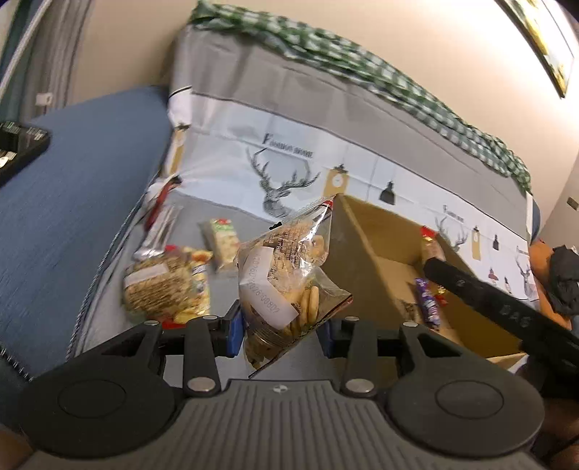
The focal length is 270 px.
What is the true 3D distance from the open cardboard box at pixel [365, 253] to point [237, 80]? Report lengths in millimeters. 498mm.
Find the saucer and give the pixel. I don't see the saucer anywhere in the frame.
